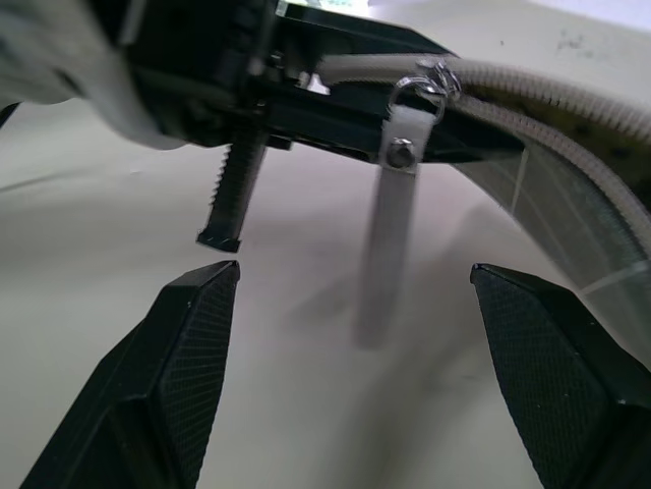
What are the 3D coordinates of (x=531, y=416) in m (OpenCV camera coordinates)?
(0.039, 0.032, 0.074)

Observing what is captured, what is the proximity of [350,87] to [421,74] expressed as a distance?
0.068 feet

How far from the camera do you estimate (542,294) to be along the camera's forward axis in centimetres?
7.5

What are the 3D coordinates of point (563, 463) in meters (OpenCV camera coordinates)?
(0.040, 0.036, 0.065)

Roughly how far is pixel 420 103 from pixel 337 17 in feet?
0.13

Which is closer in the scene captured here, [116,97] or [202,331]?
[202,331]

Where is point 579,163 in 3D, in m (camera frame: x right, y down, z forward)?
(0.062, -0.019, 0.095)

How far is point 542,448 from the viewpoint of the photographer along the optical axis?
0.231 ft

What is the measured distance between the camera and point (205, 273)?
0.09 metres

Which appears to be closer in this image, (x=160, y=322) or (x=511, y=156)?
(x=160, y=322)

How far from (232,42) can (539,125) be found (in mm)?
75

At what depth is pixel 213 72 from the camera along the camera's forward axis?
9.5 centimetres

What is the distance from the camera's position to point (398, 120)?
0.10 metres

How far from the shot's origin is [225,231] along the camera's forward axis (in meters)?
0.13

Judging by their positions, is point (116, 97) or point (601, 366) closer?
point (601, 366)

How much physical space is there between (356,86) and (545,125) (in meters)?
0.05

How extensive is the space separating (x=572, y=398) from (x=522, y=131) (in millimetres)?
62

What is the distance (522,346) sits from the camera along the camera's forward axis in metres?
0.08

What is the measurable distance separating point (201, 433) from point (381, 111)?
0.08m

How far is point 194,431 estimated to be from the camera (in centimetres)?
6.9

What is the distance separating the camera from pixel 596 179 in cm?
9.5
